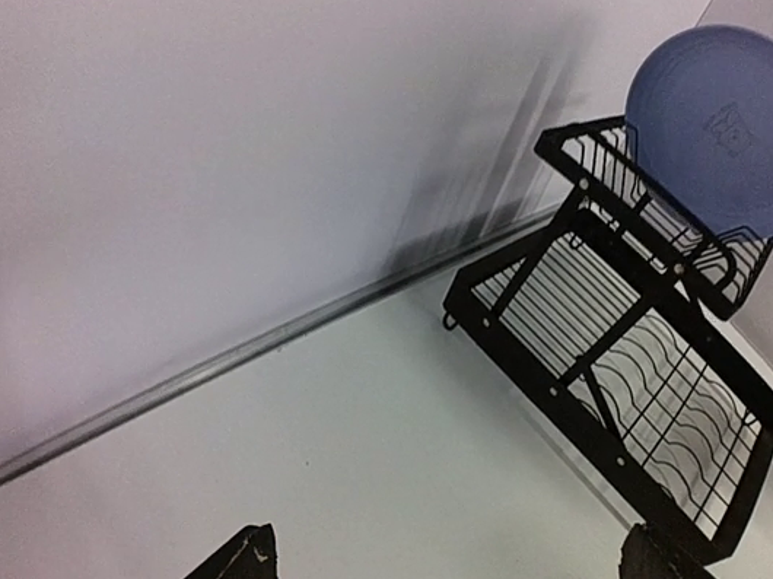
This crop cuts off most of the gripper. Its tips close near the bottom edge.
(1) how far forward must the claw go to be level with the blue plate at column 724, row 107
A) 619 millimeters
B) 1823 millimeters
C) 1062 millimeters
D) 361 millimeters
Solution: D
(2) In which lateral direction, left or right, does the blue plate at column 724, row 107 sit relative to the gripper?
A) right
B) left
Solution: A
